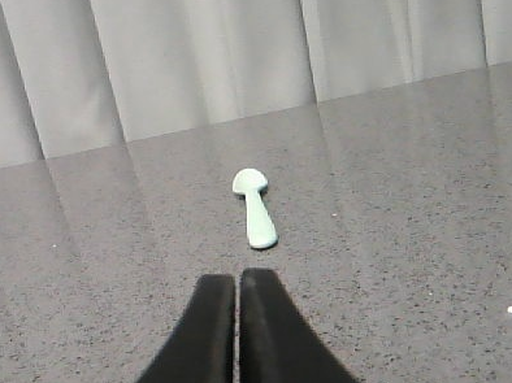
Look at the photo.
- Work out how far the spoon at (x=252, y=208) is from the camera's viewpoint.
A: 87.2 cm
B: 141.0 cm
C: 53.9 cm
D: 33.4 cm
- C
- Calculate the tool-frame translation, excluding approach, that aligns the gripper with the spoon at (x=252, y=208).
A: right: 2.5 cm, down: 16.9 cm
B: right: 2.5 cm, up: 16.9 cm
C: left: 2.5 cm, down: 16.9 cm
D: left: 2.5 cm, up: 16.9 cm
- A
